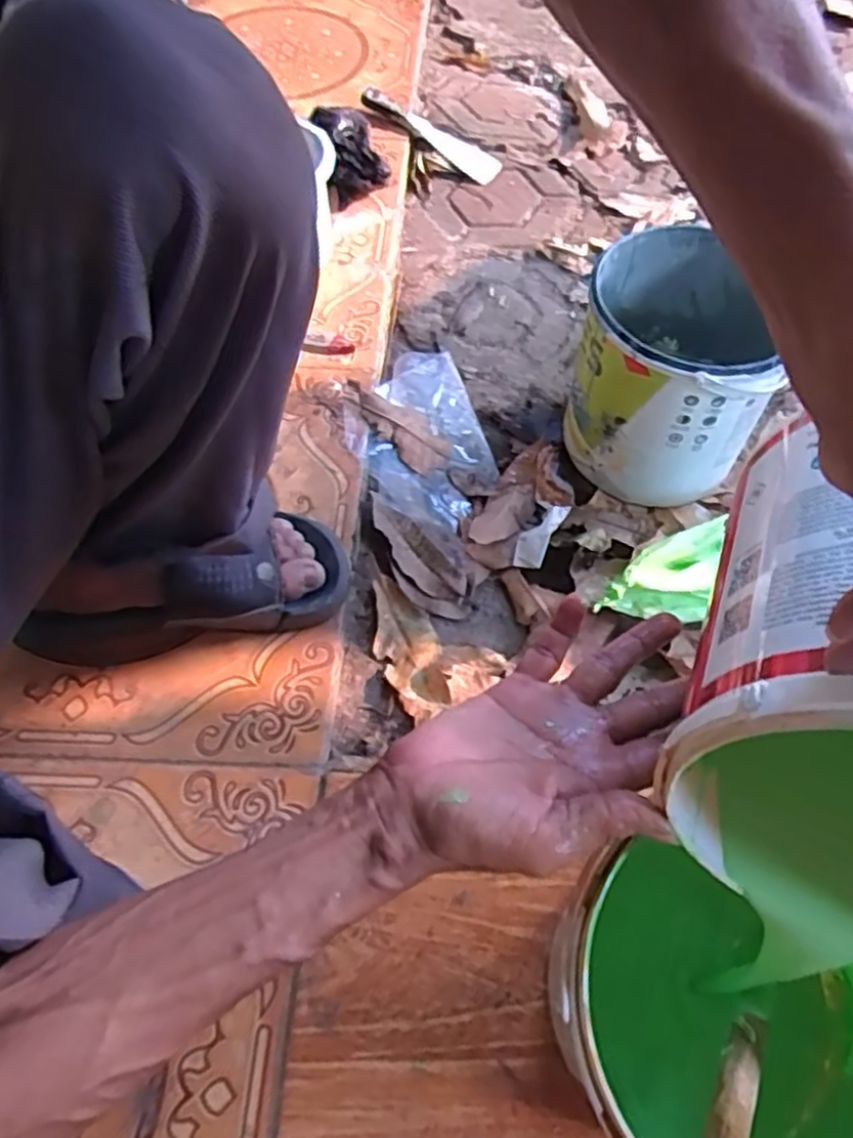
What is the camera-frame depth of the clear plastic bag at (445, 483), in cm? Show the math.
Edge pixels: (438, 352), (438, 524)
Actual span parallel to the image plane ≈ 17.2 cm
Span in pixels = 524 − 352 = 172 px
Focal length ≈ 740 px
Depth = focal length × actual span / span in pixels = 740 × 17.2 / 172 = 74.0 cm
